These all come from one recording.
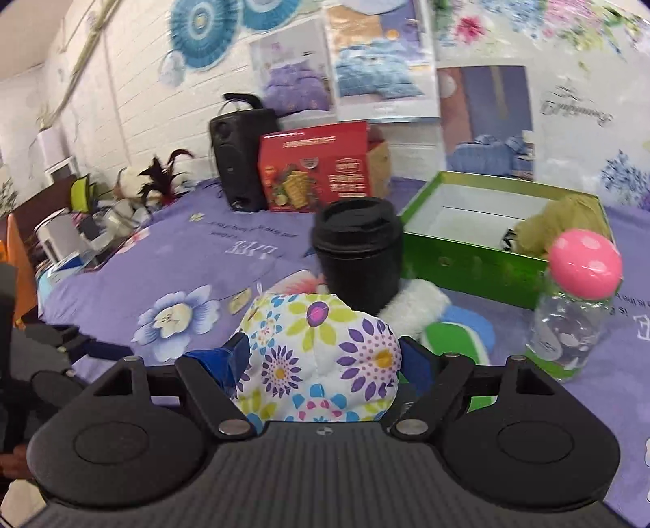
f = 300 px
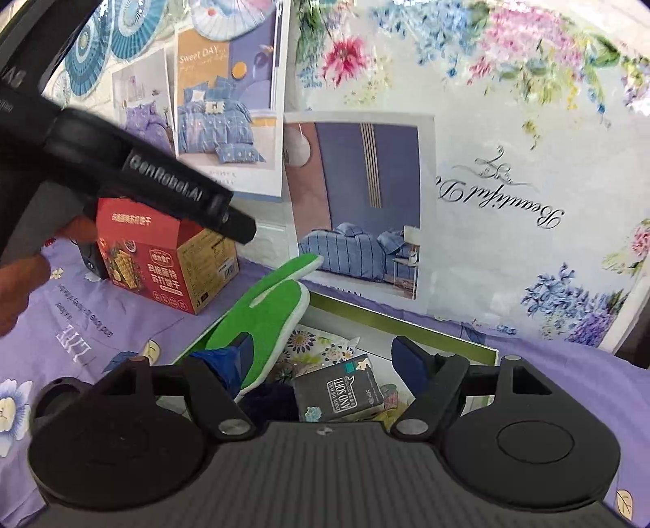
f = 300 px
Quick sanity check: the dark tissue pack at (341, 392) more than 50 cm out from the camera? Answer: Nope
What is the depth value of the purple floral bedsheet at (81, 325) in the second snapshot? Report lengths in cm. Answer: Roughly 36.3 cm
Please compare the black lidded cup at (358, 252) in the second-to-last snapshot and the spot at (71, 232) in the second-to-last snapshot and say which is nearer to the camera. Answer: The black lidded cup at (358, 252) in the second-to-last snapshot
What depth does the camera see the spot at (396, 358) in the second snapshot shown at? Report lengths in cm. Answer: Roughly 12.3 cm
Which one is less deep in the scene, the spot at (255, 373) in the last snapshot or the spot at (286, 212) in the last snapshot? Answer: The spot at (255, 373) in the last snapshot
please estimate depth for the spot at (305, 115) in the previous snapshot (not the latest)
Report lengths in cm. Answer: Roughly 60.4 cm
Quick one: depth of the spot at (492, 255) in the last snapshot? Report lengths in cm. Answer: Roughly 30.5 cm
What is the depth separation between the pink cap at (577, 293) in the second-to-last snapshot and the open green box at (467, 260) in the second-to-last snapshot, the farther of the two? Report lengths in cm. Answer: Roughly 13.9 cm
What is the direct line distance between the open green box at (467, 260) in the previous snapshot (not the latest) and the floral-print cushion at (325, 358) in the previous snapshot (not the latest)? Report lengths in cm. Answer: Roughly 23.5 cm
